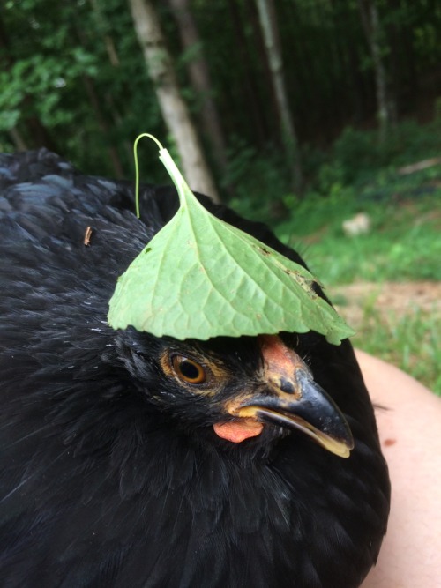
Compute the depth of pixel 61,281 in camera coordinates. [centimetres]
Roughly 29.6 centimetres.
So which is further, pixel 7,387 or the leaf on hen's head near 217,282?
Pixel 7,387.
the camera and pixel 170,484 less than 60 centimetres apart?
Yes.
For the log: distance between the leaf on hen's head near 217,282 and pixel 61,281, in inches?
roughly 3.2 inches
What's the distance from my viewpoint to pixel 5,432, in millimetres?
Depth: 277 millimetres.
